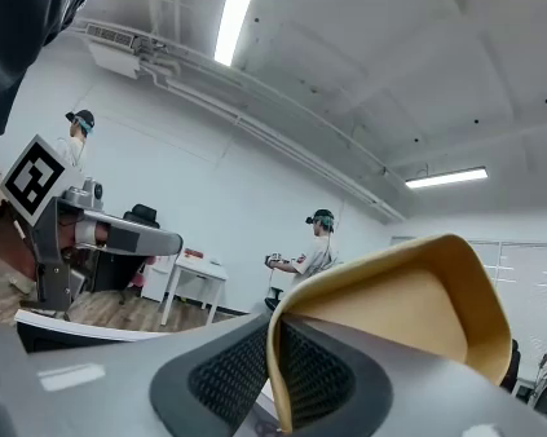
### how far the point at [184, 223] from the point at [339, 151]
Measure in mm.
Approx. 3084 mm

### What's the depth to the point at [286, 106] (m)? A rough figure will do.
Approx. 3.00 m

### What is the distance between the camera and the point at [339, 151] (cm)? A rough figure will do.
Approx. 359 cm

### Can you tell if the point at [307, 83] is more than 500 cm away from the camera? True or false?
False

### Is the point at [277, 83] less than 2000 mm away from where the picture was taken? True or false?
False

